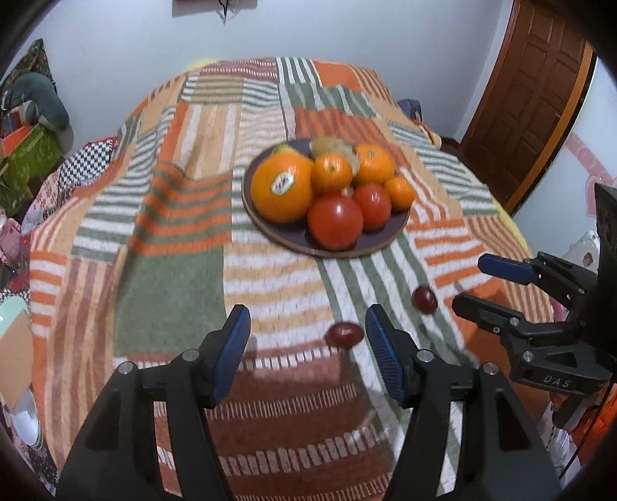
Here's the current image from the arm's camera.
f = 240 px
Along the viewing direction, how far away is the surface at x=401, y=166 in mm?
approx. 324 millimetres
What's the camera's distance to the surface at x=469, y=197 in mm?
approx. 298 millimetres
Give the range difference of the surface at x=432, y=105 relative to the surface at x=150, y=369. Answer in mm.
approx. 1387 millimetres
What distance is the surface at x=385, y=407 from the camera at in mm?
approx. 135 millimetres
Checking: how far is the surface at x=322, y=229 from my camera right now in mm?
approx. 195 millimetres
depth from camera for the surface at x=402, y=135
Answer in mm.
approx. 424 millimetres
